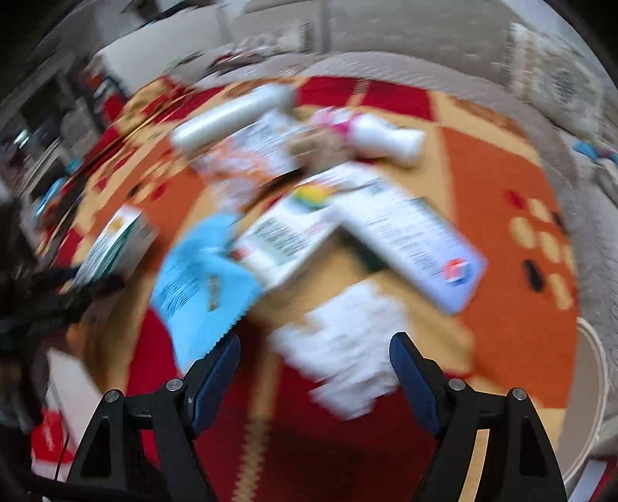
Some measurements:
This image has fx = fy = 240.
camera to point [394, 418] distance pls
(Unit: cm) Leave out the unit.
12.1
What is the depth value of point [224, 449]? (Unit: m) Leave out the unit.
0.123
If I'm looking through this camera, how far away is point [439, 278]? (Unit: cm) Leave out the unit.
13.5
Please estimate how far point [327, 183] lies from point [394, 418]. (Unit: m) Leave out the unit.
0.157
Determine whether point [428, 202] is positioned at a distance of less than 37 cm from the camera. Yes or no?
yes
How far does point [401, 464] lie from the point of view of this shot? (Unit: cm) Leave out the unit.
10.4
